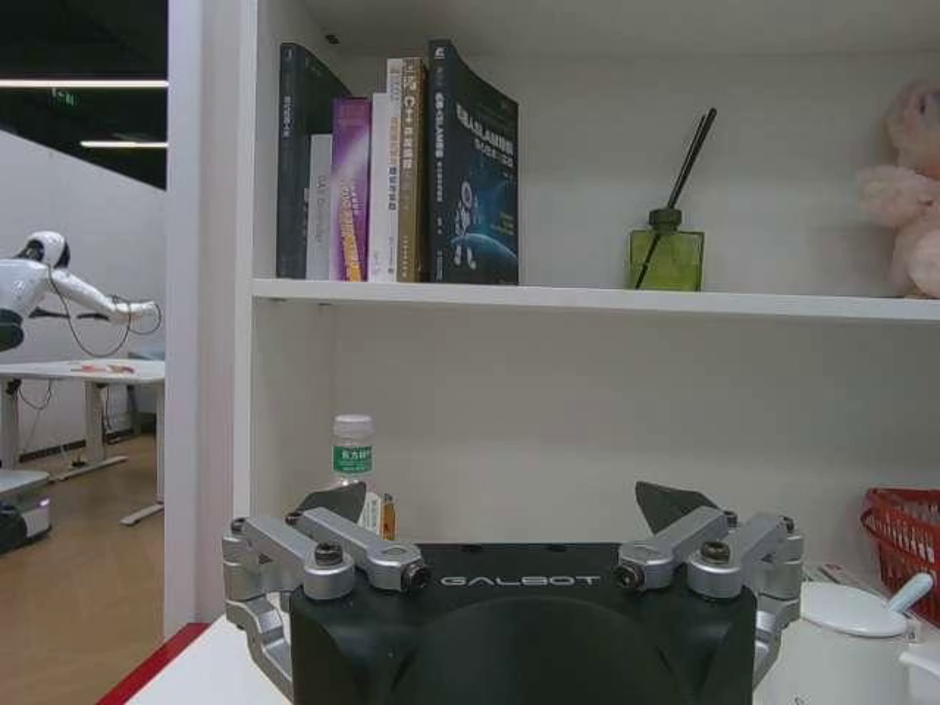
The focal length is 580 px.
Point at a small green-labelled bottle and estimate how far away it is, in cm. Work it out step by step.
Position in the image: (664, 257)
Opposite edges: (629, 246), (703, 251)
Apparent span = √((703 - 629)² + (251 - 246)²) = 74 px
True span ≈ 9.0 cm
Distance = focal length · true span / apparent span = 580 · 9.0 / 74 = 70.5 cm
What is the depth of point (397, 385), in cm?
81.7
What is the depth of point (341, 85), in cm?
70.8
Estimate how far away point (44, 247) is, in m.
2.795
